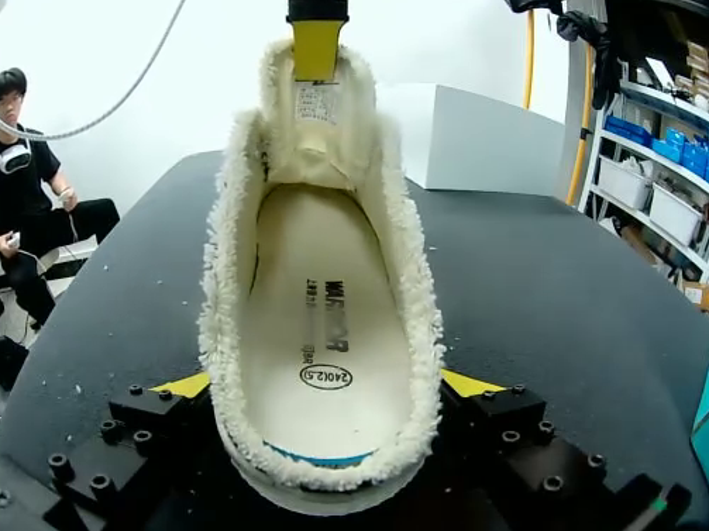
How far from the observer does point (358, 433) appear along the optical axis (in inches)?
2.95

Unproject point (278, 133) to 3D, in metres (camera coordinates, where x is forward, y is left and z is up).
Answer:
(0.124, 0.034, 0.061)

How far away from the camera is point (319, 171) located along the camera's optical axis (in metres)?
0.141

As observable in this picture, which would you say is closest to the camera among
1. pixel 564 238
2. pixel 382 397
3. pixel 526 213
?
pixel 382 397

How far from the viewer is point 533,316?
0.170 meters

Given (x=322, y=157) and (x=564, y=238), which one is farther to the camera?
(x=564, y=238)

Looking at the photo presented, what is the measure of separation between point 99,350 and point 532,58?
5.534 ft

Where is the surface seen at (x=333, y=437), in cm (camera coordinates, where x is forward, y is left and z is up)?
(7.3, 0.5, -4.8)

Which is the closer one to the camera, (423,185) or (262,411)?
(262,411)

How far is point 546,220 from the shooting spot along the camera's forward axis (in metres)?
0.337

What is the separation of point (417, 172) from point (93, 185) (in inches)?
66.95

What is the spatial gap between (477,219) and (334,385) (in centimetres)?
27.4

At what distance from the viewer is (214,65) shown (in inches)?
42.57

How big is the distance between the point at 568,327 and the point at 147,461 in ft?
0.742

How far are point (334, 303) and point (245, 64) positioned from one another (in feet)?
4.952

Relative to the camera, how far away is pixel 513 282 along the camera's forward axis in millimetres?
203

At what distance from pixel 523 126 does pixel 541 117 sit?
1.97 inches

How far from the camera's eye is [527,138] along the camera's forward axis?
37.7 centimetres

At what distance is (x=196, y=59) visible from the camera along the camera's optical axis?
103.2 centimetres

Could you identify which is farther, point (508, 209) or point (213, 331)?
point (508, 209)

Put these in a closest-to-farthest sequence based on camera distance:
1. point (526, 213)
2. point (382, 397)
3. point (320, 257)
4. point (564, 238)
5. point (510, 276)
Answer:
point (382, 397) → point (320, 257) → point (510, 276) → point (564, 238) → point (526, 213)

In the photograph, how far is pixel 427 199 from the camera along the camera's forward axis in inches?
13.67

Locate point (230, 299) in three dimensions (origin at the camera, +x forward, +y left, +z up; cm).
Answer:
(8.1, 3.6, -1.0)
